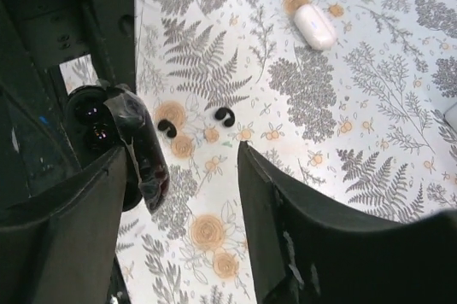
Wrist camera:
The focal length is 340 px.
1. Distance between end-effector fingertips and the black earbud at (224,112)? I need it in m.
About 0.276 meters
